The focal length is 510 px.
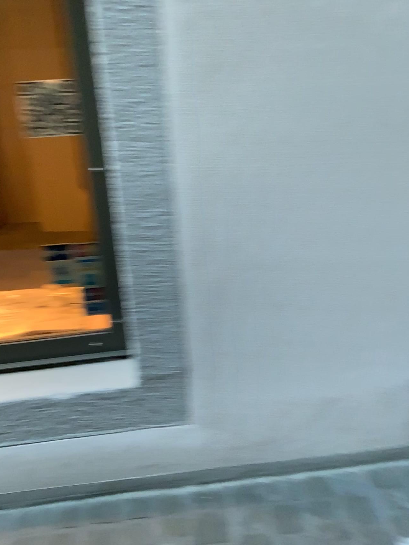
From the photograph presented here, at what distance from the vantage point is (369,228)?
1.44 meters

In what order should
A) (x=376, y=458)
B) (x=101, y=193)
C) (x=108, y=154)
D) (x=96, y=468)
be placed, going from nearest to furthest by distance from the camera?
(x=108, y=154) < (x=101, y=193) < (x=96, y=468) < (x=376, y=458)

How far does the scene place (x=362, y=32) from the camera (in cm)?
126

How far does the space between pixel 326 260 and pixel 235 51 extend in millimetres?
613

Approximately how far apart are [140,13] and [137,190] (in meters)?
0.43

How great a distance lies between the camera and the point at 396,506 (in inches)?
60.4

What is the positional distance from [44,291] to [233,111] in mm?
1085

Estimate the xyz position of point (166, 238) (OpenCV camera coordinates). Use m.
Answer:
(-0.10, -0.09, 1.38)

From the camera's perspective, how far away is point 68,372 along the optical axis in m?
1.55

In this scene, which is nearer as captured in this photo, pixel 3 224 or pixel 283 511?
pixel 283 511

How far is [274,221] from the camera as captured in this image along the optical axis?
1.39m

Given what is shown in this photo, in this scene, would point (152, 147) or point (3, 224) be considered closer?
point (152, 147)

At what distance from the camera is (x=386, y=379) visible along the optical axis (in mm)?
1621

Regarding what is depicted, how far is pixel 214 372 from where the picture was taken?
1526mm

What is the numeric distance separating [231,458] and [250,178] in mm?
882

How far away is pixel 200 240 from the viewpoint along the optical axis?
1.39 metres

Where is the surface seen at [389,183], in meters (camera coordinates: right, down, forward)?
(0.51, -0.25, 1.40)

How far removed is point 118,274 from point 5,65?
126 inches

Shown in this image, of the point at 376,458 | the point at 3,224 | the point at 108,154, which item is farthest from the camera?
the point at 3,224

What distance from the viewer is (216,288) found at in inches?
56.8

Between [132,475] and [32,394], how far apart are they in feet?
1.34

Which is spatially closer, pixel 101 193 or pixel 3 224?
pixel 101 193

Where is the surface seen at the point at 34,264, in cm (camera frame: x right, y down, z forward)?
(-131, -6, 393)
